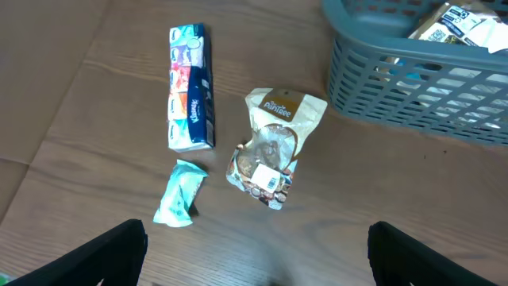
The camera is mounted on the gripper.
### Horizontally in the photo, is the path from the snack pouch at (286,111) to the teal packet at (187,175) to the right or to the left?
Left.

### is the snack pouch down or up from the teal packet in the photo? one word answer
Up.

